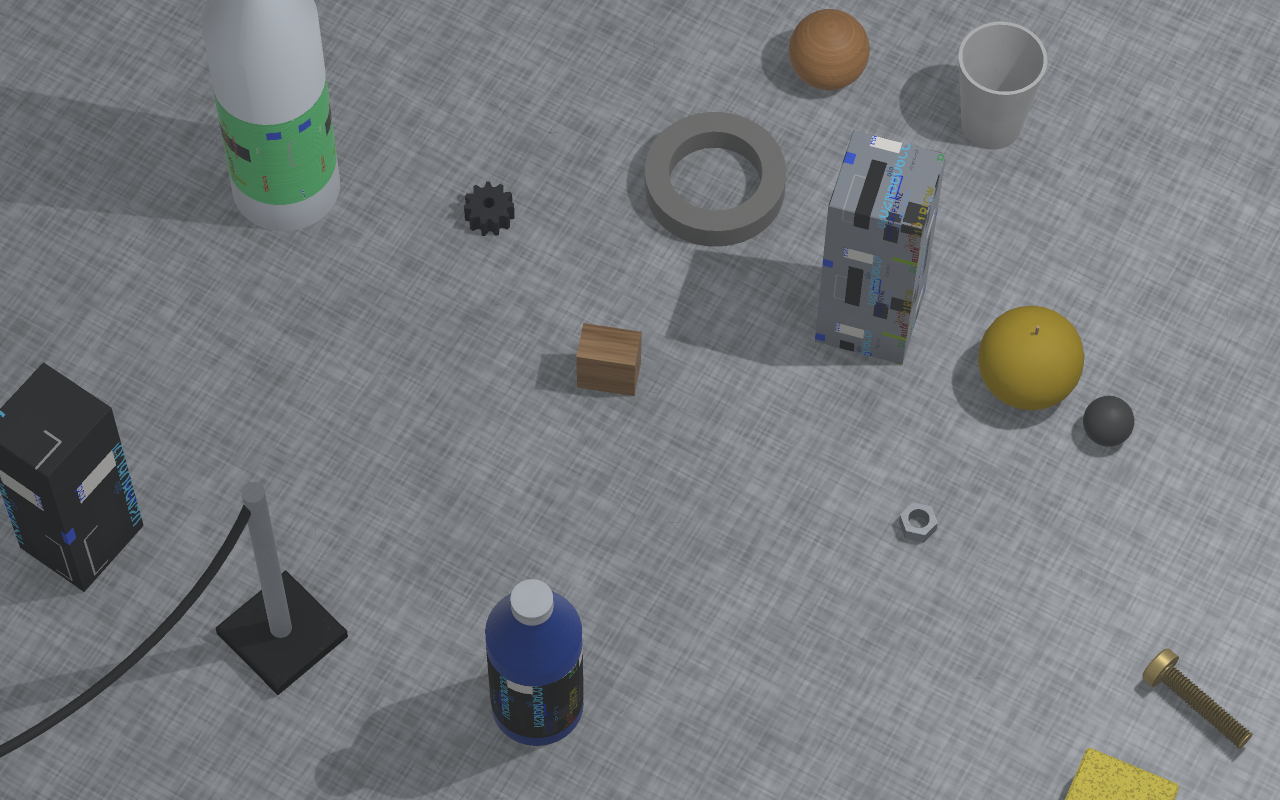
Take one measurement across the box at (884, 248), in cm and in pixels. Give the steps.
True size ≈ 8.4 cm
Opposite edges: (825, 239), (930, 255)
Size in pixels = √((930 - 825)² + (255 - 239)²) = 106 px
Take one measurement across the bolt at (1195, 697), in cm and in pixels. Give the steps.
True size ≈ 9.1 cm
Opposite edges: (1152, 660), (1246, 742)
Size in pixels = √((1246 - 1152)² + (742 - 660)²) = 125 px
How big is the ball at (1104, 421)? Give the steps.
True size ≈ 3.9 cm
Opposite edges: (1083, 421), (1134, 421)
Size in pixels = 1134 - 1083 = 51 px
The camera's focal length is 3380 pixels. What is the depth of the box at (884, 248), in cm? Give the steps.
Depth = focal length × true size / size in pixels = 3380 × 8.4 / 106 = 267.8 cm
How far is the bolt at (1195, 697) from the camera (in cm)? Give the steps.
Depth = focal length × true size / size in pixels = 3380 × 9.1 / 125 = 246.1 cm
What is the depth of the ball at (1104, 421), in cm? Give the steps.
Depth = focal length × true size / size in pixels = 3380 × 3.9 / 51 = 258.5 cm
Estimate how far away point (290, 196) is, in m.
2.692
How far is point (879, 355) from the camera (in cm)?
267.6
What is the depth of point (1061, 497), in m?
2.621
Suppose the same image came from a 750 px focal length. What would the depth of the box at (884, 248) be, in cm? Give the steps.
Depth = focal length × true size / size in pixels = 750 × 8.4 / 106 = 59.4 cm
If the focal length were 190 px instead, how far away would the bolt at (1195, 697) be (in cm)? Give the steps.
Depth = focal length × true size / size in pixels = 190 × 9.1 / 125 = 13.8 cm
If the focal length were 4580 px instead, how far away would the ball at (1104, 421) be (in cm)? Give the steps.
Depth = focal length × true size / size in pixels = 4580 × 3.9 / 51 = 350.2 cm
